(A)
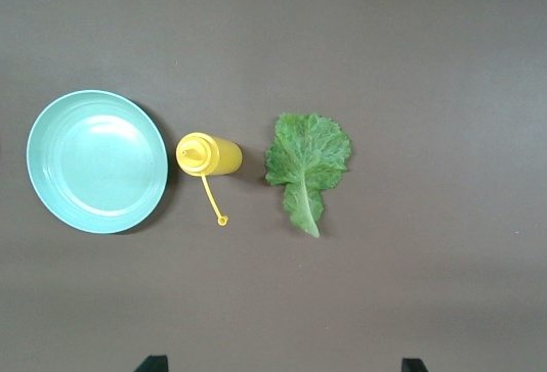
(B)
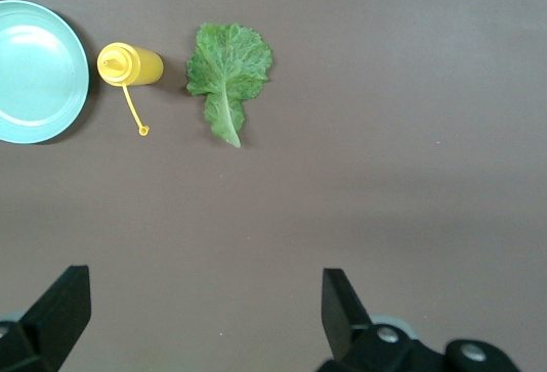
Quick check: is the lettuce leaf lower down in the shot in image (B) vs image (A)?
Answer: No.
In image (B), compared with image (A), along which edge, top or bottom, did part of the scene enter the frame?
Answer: Bottom.
